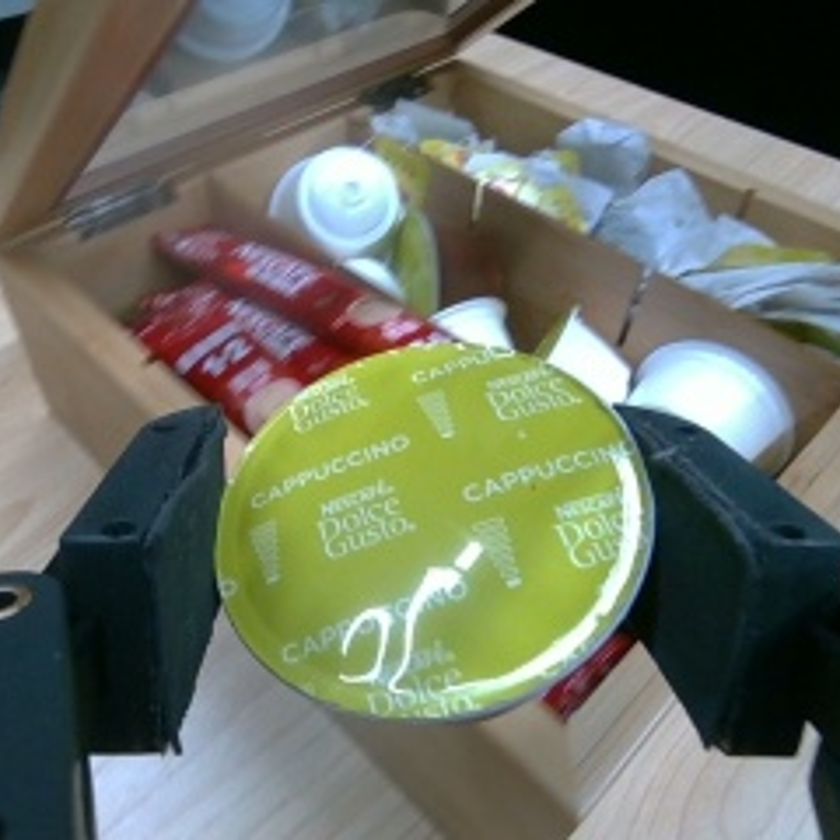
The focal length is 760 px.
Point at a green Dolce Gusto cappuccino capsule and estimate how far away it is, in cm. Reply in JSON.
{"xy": [435, 537], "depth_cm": 7.8}
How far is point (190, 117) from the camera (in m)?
0.254
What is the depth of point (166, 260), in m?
0.273
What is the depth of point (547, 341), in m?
0.256
